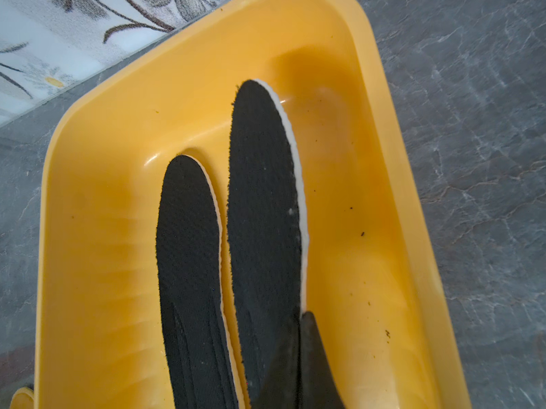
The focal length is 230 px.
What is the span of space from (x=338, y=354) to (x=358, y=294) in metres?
0.038

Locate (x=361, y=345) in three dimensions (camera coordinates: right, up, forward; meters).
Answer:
(0.056, -0.081, 0.140)

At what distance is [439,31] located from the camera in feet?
0.445

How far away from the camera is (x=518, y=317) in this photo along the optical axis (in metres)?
0.109

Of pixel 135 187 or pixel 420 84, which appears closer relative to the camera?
pixel 420 84

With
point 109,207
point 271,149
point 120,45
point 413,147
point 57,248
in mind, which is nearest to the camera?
point 271,149

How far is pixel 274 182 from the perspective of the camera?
0.334 ft

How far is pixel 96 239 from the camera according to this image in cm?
20.9

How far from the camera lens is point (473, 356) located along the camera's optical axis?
0.384ft

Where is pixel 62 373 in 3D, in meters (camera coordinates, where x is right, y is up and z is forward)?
(-0.146, -0.110, 0.181)

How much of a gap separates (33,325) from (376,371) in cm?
42.7

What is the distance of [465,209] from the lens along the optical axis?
12.3 centimetres

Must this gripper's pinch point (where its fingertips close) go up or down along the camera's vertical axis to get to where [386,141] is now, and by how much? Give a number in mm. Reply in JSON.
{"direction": "up", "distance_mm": 70}

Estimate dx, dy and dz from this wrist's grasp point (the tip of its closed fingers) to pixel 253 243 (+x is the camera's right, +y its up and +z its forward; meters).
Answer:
(-0.019, 0.031, 0.018)

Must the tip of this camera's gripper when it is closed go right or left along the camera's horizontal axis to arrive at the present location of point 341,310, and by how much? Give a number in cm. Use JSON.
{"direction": "right", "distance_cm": 3.4}

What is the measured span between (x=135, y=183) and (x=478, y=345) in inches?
11.09

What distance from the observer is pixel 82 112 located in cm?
18.3

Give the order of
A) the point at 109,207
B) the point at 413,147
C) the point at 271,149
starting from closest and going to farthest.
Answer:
the point at 271,149, the point at 413,147, the point at 109,207

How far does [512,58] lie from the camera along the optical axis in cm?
11.7

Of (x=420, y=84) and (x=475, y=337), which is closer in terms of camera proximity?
(x=475, y=337)

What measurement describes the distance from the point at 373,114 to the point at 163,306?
21.2 cm

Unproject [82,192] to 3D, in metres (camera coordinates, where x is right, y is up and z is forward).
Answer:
(-0.154, 0.009, 0.206)

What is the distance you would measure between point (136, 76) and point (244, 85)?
8.6cm

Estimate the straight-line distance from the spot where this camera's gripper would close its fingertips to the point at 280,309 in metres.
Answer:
0.011

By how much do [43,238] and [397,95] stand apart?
0.882ft

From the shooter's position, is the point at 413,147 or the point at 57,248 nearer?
the point at 413,147

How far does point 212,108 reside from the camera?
0.186m
